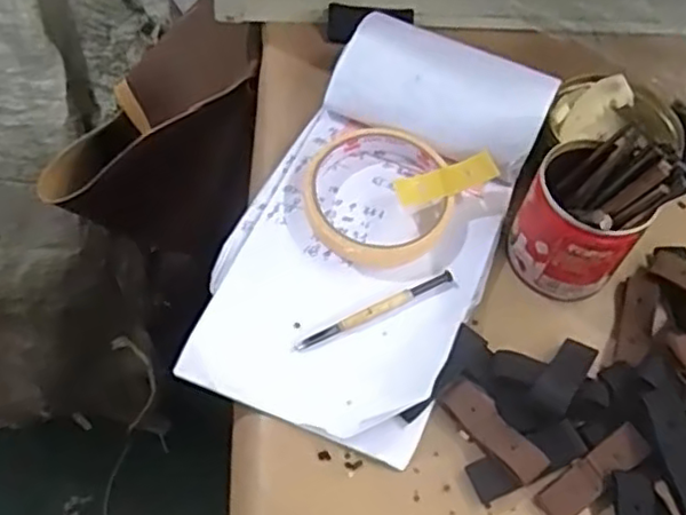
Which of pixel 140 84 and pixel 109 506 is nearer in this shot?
pixel 140 84

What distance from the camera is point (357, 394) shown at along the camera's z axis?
37.2 cm

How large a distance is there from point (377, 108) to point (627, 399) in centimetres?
22.5

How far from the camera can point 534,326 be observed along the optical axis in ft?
1.350

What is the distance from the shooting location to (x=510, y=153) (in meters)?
0.443

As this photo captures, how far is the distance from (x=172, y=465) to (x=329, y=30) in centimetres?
74.1

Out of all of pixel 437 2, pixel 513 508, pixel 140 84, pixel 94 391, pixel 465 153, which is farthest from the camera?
pixel 94 391

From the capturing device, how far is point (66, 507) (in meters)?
1.023

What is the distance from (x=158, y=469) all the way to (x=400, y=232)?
2.502ft

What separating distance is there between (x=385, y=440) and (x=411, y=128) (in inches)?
7.60

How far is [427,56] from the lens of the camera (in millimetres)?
457

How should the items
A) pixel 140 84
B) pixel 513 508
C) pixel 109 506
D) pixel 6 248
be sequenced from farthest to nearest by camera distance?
pixel 109 506 > pixel 6 248 > pixel 140 84 > pixel 513 508

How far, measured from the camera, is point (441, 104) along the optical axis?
1.481ft

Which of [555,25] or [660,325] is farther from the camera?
[555,25]

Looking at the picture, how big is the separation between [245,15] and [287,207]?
17.7cm

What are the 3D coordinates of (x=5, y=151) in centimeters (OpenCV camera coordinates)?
(-36.7, -11.5, 81.0)

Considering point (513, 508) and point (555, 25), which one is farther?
point (555, 25)

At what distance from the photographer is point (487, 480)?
36.0 centimetres

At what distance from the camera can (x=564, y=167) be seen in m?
0.418

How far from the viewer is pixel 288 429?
0.367 m

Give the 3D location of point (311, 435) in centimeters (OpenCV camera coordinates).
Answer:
(-1.5, 8.8, 36.4)

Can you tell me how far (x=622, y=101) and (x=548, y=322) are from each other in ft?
0.522

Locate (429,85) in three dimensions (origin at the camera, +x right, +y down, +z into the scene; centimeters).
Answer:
(5.4, -10.7, 45.3)
